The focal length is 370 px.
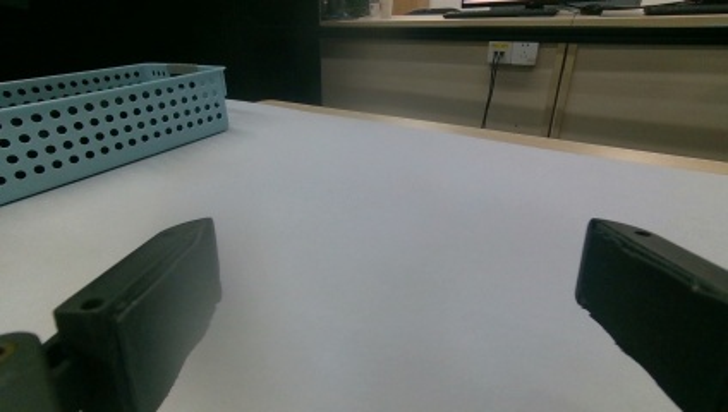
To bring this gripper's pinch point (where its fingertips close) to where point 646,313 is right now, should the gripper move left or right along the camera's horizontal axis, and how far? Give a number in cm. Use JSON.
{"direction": "right", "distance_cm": 4.7}

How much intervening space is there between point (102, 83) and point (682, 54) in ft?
4.91

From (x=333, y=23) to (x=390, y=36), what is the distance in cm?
26.2

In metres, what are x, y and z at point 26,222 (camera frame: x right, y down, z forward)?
(-0.288, 0.013, 0.317)

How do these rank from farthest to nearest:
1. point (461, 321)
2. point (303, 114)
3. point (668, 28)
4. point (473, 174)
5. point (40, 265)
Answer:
point (668, 28) > point (303, 114) > point (473, 174) > point (40, 265) > point (461, 321)

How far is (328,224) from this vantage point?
0.964 ft

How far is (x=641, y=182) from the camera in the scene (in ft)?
1.09

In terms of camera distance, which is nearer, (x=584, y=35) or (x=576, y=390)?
(x=576, y=390)

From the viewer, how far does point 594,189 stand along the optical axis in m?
0.33

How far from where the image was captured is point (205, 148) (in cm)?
45.9

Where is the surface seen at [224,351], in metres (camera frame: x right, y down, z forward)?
(-0.072, 0.075, 0.192)

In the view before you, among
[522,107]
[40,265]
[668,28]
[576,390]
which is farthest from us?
[522,107]

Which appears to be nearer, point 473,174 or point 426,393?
point 426,393

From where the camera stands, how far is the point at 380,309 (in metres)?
0.21

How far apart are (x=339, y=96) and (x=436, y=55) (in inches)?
20.05

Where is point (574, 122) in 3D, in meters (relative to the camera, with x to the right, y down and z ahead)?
(0.777, -0.309, 1.358)

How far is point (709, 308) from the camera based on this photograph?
61 mm

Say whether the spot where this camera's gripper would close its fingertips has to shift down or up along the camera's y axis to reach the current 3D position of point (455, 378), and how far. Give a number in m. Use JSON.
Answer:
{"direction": "down", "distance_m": 0.072}

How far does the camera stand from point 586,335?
0.622ft

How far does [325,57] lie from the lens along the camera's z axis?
5.627 ft

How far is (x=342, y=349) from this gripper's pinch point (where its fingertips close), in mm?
103

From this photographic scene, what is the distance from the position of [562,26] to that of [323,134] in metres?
1.11

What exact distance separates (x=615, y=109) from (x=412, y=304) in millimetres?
1411

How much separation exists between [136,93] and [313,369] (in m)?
0.38

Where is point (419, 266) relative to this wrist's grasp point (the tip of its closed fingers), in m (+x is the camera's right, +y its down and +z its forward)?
(0.029, 0.031, 0.132)

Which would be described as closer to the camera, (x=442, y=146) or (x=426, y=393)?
(x=426, y=393)

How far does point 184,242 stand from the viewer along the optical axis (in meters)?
0.07
